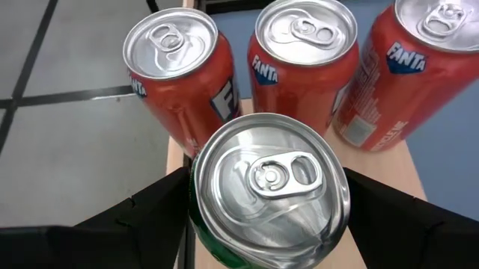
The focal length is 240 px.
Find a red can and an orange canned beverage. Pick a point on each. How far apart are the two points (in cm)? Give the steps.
Red can: pixel (418, 69), depth ≈ 12.6 cm
Orange canned beverage: pixel (177, 49), depth ≈ 13.3 cm
Difference across the image ≈ 12.9 cm
Depth difference = 13.3 - 12.6 = 0.7 cm
Total distance = sqrt(difference across the image^2 + depth difference^2) = sqrt(12.9^2 + 0.7^2) = 12.9 cm
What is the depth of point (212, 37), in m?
0.13
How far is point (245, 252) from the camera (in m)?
0.08
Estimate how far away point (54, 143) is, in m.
1.30
